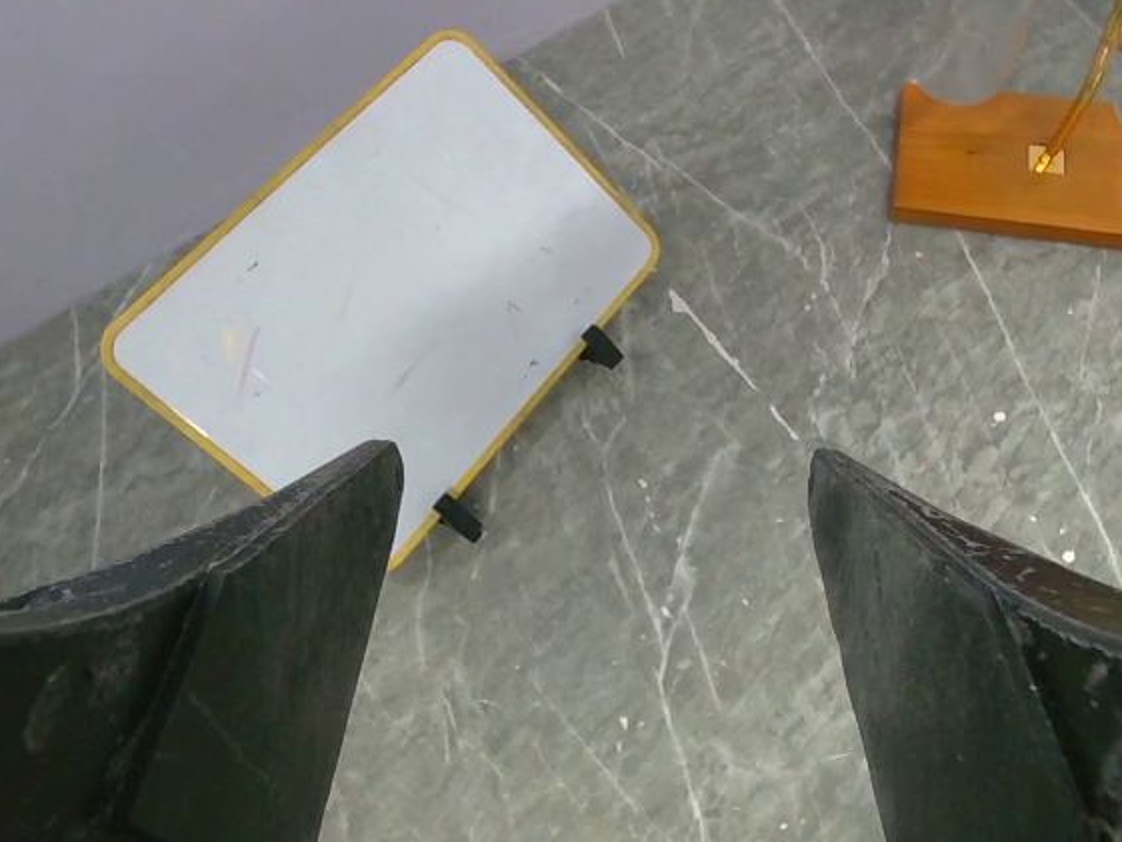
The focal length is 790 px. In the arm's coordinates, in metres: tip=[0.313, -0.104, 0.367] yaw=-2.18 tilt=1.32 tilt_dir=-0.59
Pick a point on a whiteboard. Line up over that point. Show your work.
Whiteboard: pixel (415, 283)
Where the gripper would land: (673, 658)
Offset right in the picture ≈ -0.152 m
Offset up in the picture ≈ 0.213 m
Picture right, in the arm's axes = (cos(yaw), sin(yaw)) = (cos(-2.18), sin(-2.18)) = (-0.572, -0.820)
Picture up, in the arm's axes = (-sin(yaw), cos(yaw)) = (0.820, -0.572)
Move = offset right · picture right + offset up · picture up = -0.152 · (-0.572, -0.820) + 0.213 · (0.820, -0.572) = (0.262, 0.003) m
Target = tip + move = (0.313, -0.104) + (0.262, 0.003) = (0.575, -0.101) m
Length of the move = √(0.262² + 0.003²) = 0.262 m
Lined up before moving (within 0.02 m)? 0.262 ≥ 0.02, so no
